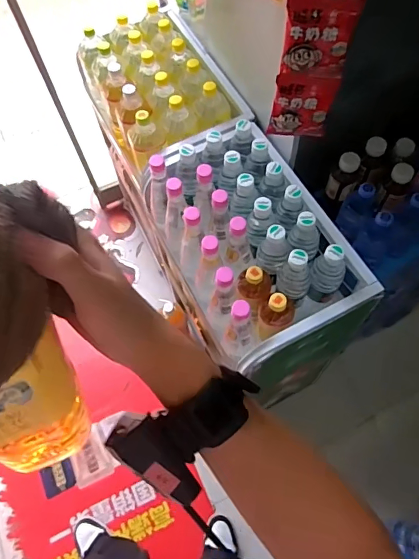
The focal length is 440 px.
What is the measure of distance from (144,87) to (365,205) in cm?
60.2

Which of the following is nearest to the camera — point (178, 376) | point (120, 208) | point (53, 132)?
point (178, 376)

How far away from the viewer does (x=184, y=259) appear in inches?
36.89

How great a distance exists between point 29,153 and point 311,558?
203.9cm

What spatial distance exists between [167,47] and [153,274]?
84.4 centimetres

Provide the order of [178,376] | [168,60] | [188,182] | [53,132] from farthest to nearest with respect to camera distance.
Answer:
[53,132]
[168,60]
[188,182]
[178,376]

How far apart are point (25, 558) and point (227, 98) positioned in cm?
140.7

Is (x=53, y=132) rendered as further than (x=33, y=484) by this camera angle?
Yes

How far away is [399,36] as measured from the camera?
0.856 m

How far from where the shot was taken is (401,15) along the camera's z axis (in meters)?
0.835

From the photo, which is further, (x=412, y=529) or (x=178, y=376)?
(x=412, y=529)

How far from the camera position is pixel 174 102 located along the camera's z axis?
949 mm

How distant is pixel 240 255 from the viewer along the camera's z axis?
2.837 ft

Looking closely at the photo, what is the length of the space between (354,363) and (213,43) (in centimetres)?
103.6

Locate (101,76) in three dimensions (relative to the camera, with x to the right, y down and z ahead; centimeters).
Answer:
(-26.6, -49.9, 105.9)

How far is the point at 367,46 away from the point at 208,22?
36.3 centimetres

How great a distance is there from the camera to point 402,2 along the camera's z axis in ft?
2.693

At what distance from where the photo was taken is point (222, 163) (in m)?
0.896

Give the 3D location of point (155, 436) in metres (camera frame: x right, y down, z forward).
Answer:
(-0.036, 0.105, 0.294)

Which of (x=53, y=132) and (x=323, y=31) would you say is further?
(x=53, y=132)

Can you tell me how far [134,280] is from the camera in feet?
5.514

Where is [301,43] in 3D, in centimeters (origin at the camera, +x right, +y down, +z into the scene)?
(13.7, -35.2, 64.4)

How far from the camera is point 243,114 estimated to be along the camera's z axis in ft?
3.303
